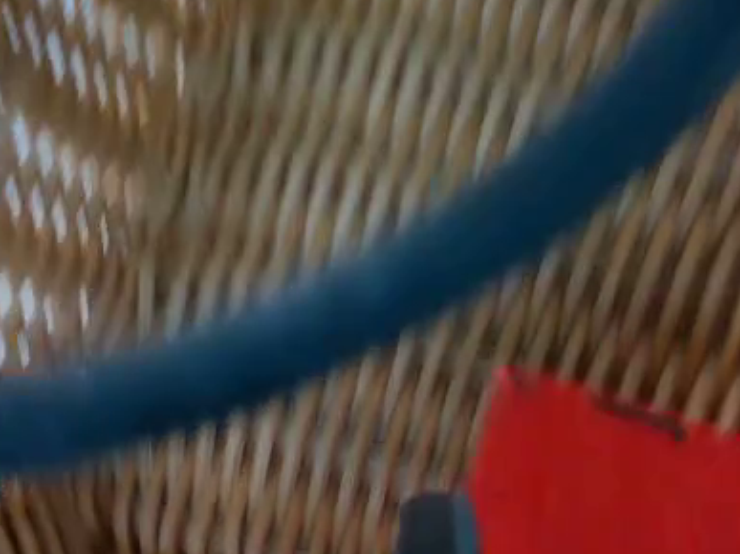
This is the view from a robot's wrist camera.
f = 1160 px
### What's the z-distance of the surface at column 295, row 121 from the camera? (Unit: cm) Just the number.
21.5

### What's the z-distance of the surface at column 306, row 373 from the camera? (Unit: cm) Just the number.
20.8

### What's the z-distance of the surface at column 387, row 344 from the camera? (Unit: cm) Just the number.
20.7

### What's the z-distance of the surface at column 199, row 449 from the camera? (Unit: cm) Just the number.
20.9

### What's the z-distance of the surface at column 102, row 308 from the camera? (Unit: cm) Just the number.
21.2

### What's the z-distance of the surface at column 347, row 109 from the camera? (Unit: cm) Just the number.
21.4

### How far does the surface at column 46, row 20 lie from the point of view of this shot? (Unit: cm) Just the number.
18.3

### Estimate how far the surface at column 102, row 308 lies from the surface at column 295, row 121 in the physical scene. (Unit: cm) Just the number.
4.9

